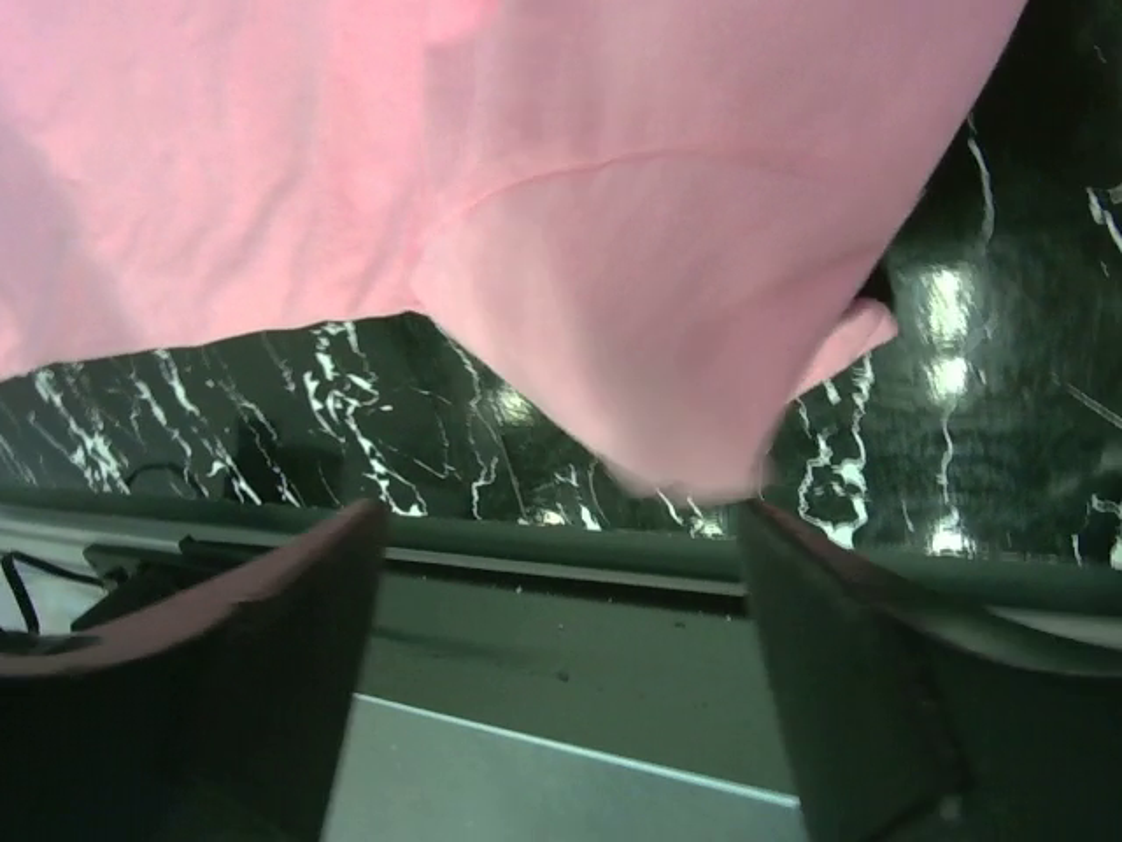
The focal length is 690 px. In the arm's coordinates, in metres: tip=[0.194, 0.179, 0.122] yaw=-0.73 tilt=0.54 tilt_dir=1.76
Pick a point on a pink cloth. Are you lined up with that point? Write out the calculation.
Pink cloth: at (404, 127)
Where the gripper would land: (705, 328)
Gap right in the picture ~ -0.112 m
Gap up in the picture ~ 0.059 m
Picture right, in the arm's axes = (cos(yaw), sin(yaw)) = (cos(-0.73), sin(-0.73)) = (0.745, -0.667)
Picture up, in the arm's axes = (-sin(yaw), cos(yaw)) = (0.667, 0.745)
Move = gap right * picture right + gap up * picture up = -0.112 * (0.745, -0.667) + 0.059 * (0.667, 0.745) = (-0.044, 0.119) m
Target = tip + move = (0.194, 0.179) + (-0.044, 0.119) = (0.150, 0.298) m
Length of the move = sqrt((-0.044)**2 + 0.119**2) = 0.127 m
Lined up (within 0.02 m)? 0.127 >= 0.02, so no
